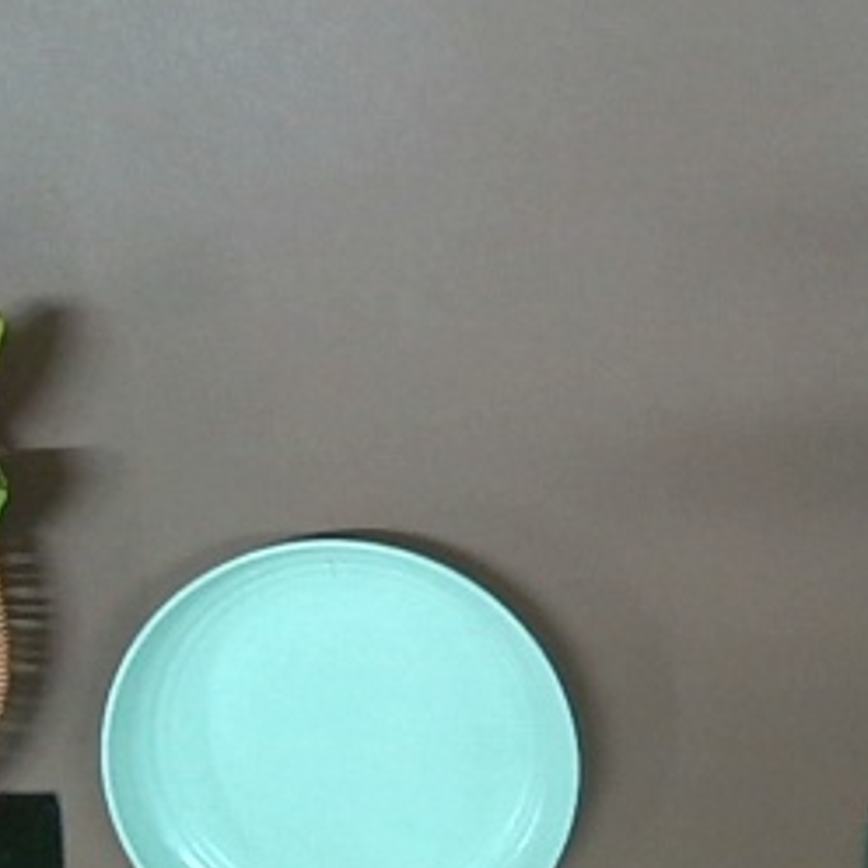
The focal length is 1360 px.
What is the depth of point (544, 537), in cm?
56.8
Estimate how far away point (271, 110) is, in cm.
53.7
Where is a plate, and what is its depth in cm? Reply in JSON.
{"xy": [337, 740], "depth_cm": 58.2}
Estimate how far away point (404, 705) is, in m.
0.578
